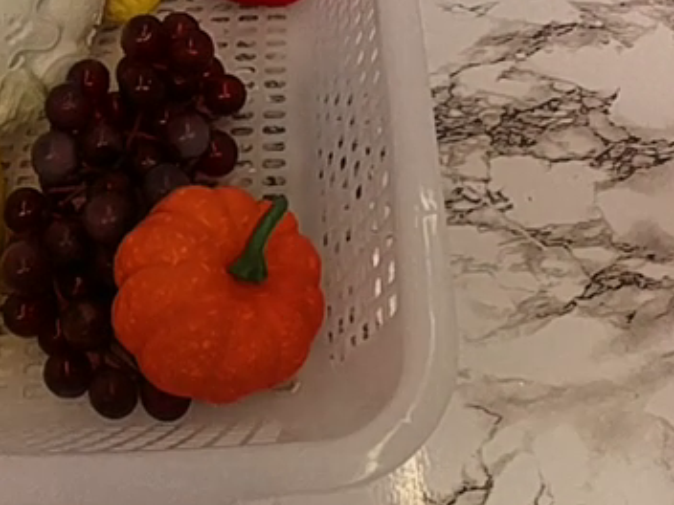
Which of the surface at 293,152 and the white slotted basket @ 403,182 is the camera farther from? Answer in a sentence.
Of the surface at 293,152 and the white slotted basket @ 403,182, the one sitting further away is the surface at 293,152.
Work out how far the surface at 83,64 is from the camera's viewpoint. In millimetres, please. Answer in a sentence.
The range from the camera to the surface at 83,64 is 261 mm.
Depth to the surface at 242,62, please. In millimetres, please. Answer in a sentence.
The estimated depth of the surface at 242,62 from the camera is 331 mm.
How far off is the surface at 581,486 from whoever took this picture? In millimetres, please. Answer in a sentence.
The camera is separated from the surface at 581,486 by 254 mm.
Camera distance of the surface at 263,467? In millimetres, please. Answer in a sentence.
The camera sees the surface at 263,467 at a depth of 158 mm.
